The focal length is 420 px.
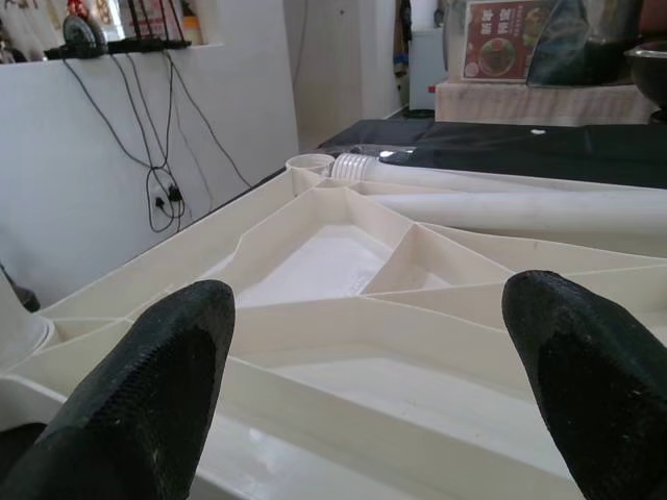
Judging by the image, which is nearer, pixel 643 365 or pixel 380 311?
pixel 643 365

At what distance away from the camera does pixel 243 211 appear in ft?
1.060

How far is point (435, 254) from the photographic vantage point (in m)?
0.263

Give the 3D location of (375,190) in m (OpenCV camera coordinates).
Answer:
(0.035, -0.047, 0.346)

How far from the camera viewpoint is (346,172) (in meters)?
0.370

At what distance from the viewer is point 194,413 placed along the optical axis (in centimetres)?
7.6

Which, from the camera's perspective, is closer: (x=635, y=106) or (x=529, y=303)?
(x=529, y=303)

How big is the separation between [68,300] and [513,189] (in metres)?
0.303

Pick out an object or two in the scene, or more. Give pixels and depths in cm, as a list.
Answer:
- ribbed underside (313, 260): 29.9 cm

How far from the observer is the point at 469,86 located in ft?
3.356

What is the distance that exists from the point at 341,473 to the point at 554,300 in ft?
0.347

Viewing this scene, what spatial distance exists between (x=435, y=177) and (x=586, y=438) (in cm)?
28.6

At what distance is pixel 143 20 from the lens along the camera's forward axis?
51.89 inches

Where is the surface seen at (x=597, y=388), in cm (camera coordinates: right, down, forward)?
(4.2, 2.2, 6.7)

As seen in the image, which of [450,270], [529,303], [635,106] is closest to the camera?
[529,303]

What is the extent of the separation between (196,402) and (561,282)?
0.248 ft

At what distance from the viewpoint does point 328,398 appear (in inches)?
6.24

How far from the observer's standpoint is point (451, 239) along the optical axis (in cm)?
26.9
